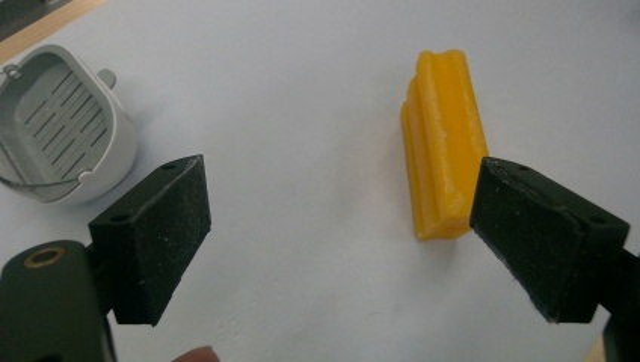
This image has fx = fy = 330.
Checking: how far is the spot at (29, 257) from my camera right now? 6.6 cm
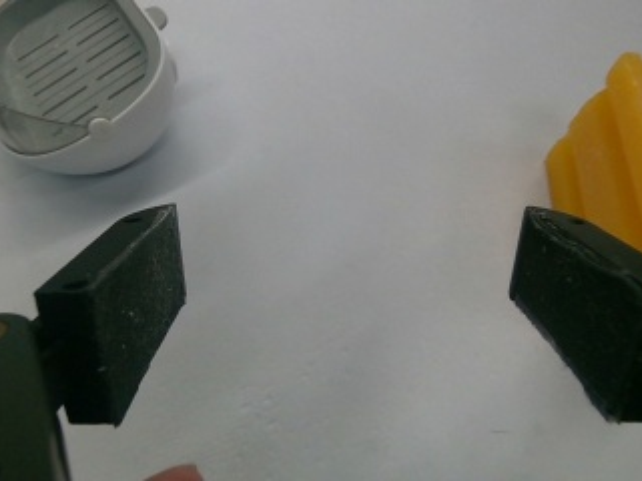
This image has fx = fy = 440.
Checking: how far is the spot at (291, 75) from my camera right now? 27.3 cm
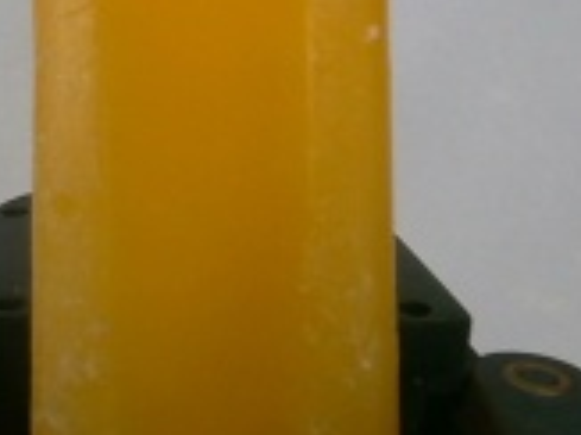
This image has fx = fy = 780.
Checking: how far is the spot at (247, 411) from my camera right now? 7.0 cm
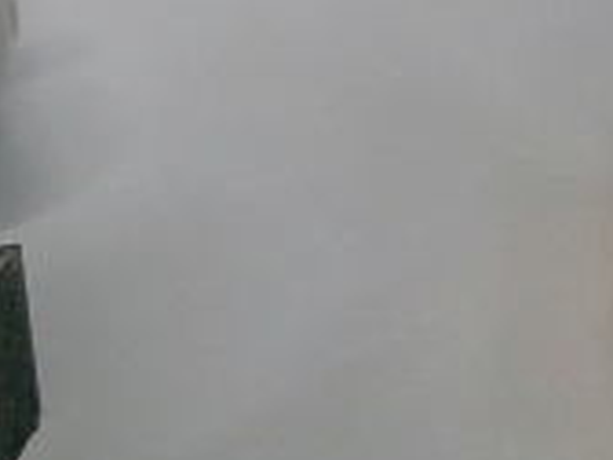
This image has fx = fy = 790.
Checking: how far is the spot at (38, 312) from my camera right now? 20.7 cm
